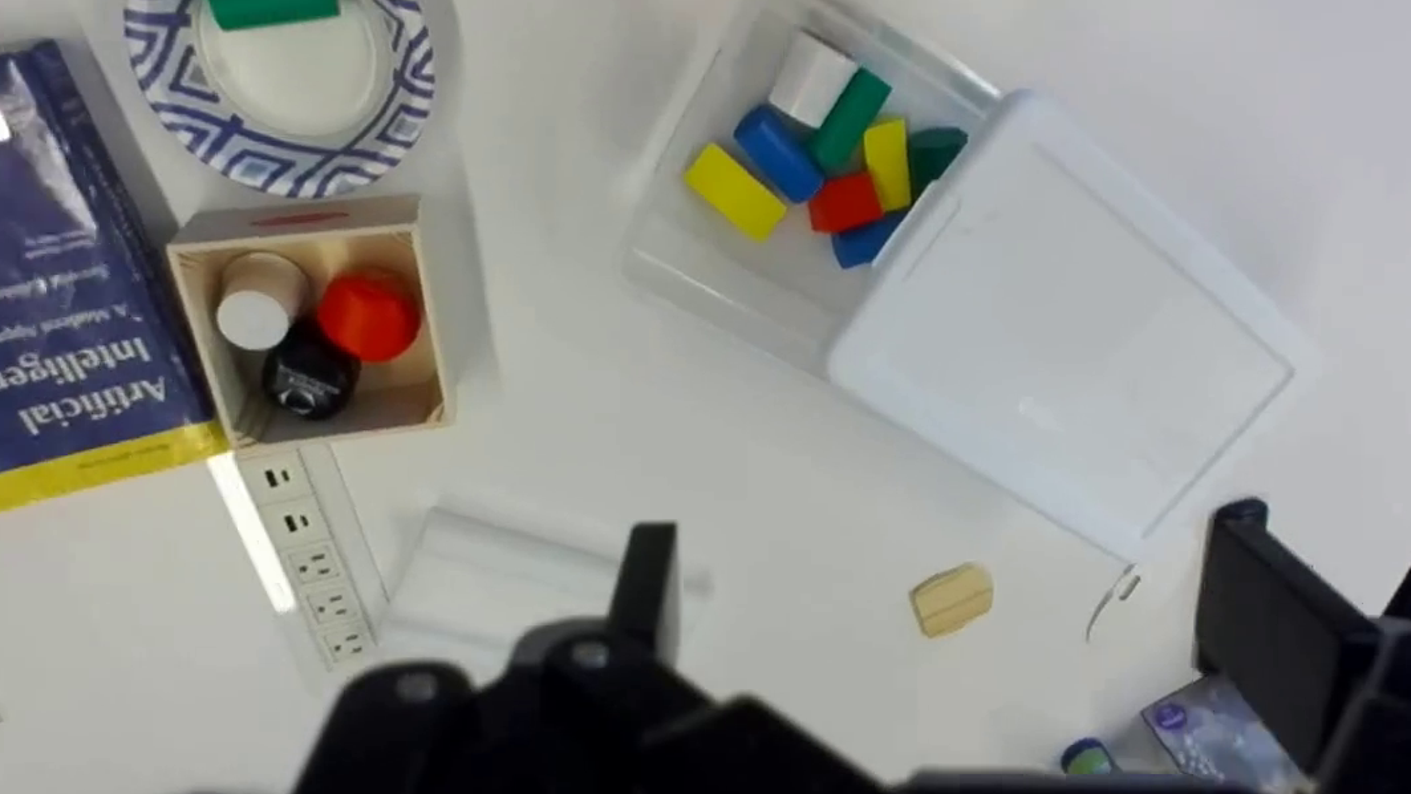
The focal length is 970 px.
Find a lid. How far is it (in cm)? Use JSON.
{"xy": [1062, 340], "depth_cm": 65.2}
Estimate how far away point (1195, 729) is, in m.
1.001
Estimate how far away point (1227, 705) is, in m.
0.997
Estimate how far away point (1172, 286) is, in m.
0.651
